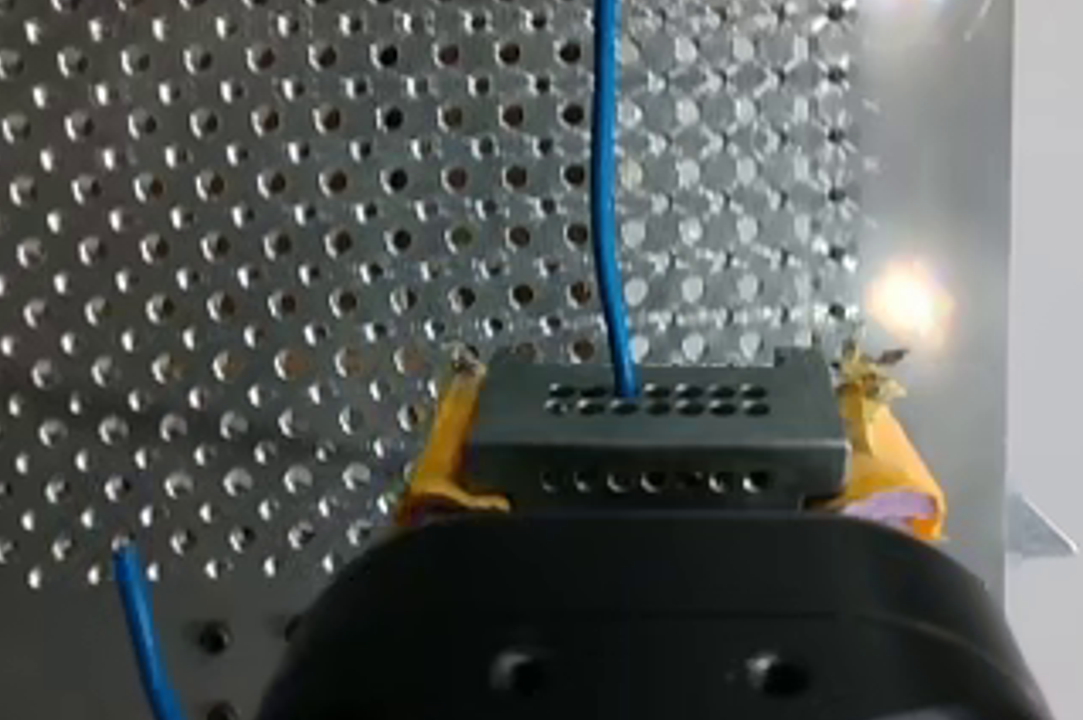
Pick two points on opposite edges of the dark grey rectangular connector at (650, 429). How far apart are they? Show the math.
Actual span ≈ 4.3 cm
Endpoints: (473, 429), (840, 429)
Span in pixels = 840 − 473 = 367 px
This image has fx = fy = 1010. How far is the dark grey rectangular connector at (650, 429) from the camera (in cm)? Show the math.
Distance = focal length × actual span ÷ span in pixels = 1010 × 4.3 ÷ 367 = 11.8 cm
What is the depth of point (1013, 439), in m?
0.384
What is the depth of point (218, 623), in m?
0.359
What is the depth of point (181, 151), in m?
0.340
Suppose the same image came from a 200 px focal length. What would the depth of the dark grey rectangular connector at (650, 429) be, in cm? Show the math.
Distance = focal length × actual span ÷ span in pixels = 200 × 4.3 ÷ 367 = 2.3 cm
